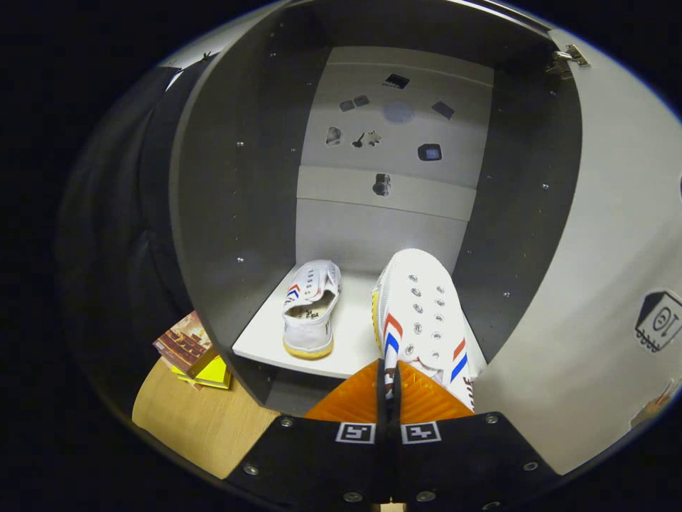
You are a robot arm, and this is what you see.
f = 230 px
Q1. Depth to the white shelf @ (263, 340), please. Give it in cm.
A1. 27.8 cm.

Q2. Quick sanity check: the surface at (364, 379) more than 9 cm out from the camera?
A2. yes

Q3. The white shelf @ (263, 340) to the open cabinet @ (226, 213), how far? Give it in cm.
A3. About 18.4 cm apart.

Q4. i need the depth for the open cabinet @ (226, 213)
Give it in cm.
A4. I'd estimate 24.3 cm.

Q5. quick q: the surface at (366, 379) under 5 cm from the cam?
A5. no

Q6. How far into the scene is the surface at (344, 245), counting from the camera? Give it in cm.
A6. 47.7 cm, roughly.

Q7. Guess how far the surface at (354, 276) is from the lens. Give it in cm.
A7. The surface at (354, 276) sits about 47.4 cm away.

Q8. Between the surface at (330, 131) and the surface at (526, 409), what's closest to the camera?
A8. The surface at (526, 409) is nearer.

